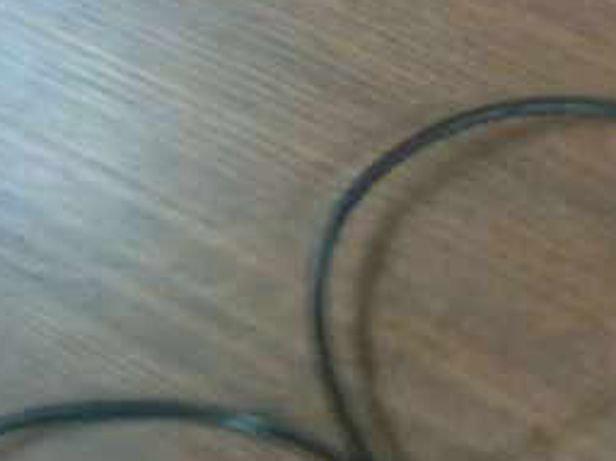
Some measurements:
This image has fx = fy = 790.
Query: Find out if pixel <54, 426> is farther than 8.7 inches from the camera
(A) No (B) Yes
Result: (A)
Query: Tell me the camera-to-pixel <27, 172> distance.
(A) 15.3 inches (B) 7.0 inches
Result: (B)
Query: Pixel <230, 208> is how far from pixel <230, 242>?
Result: 0.3 inches
